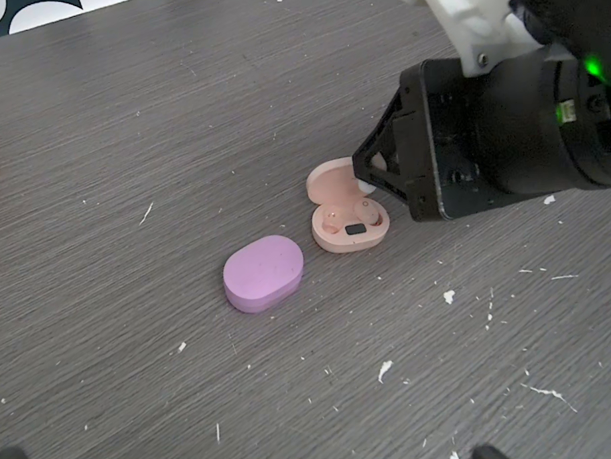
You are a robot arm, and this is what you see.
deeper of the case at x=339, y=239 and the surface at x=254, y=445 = The case at x=339, y=239
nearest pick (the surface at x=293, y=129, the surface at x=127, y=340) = The surface at x=127, y=340
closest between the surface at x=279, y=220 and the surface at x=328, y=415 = The surface at x=328, y=415
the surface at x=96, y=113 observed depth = 43.1 cm
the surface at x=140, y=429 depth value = 26.7 cm
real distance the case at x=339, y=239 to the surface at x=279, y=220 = 5.7 cm
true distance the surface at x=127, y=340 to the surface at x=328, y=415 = 14.1 cm
